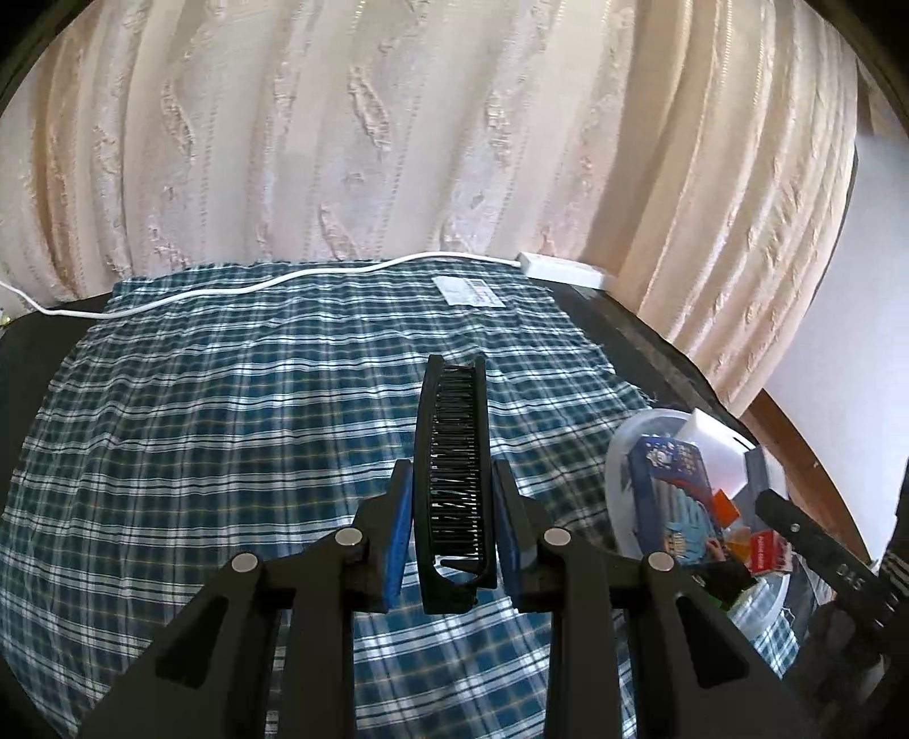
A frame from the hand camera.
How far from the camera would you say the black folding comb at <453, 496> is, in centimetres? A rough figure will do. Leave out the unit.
11
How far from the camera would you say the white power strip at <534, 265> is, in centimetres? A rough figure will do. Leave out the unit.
53
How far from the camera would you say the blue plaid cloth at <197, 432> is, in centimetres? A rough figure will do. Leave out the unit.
21
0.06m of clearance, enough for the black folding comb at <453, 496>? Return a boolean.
true
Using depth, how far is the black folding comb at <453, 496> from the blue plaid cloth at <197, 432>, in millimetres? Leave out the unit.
217
